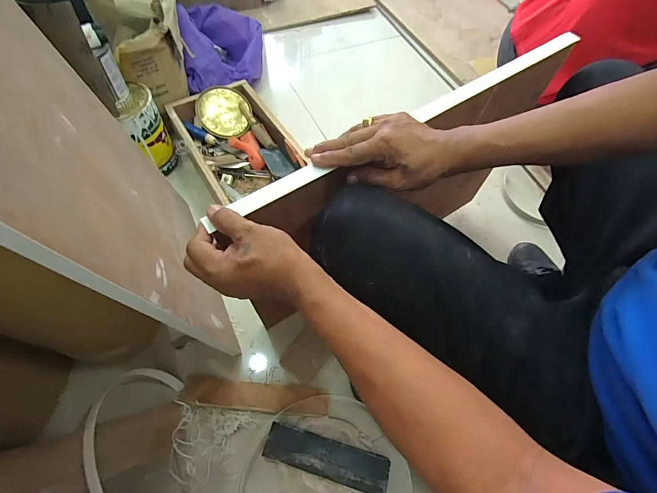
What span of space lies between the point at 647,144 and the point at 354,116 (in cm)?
101.5

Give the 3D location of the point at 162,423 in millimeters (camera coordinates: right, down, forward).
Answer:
(-289, 310, 611)

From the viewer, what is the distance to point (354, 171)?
1.385 feet

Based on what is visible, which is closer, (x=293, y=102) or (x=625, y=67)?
(x=625, y=67)

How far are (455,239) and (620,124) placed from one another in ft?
0.598

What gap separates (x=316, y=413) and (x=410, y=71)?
1156 millimetres

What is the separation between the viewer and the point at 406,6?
4.783 feet

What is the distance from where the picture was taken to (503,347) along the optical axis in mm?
328

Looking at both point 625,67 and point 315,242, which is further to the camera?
point 625,67

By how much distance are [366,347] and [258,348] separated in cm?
49.5

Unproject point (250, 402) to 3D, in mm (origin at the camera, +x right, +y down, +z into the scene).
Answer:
(-148, 296, 667)

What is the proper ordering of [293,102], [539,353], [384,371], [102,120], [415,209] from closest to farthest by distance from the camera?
[384,371] < [539,353] < [415,209] < [102,120] < [293,102]

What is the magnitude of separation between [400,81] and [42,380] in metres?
1.294

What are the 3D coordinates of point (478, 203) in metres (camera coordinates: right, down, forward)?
(0.403, -0.116, 0.940)

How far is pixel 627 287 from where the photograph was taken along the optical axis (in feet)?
1.056

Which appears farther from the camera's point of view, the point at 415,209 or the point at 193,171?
the point at 193,171

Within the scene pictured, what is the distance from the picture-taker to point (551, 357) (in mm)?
330

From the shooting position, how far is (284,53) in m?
1.299

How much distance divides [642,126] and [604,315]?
178 millimetres

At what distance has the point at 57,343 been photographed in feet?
2.020

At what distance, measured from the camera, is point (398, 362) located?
297mm

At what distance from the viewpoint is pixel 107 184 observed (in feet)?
1.605

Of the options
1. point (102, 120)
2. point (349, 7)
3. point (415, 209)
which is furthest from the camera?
point (349, 7)
